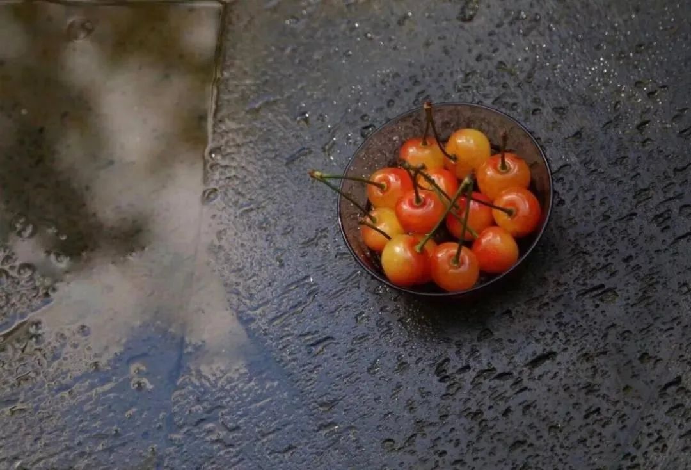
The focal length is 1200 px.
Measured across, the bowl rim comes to 0.103 m.
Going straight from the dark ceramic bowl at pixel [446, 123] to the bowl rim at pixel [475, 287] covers 0.087 m.
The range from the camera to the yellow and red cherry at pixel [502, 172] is 0.558 m.
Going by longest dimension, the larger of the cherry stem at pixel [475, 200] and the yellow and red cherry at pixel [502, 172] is the cherry stem.
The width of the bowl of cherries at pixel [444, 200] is 0.102 m.
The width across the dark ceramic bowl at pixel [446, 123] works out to 0.103 m.
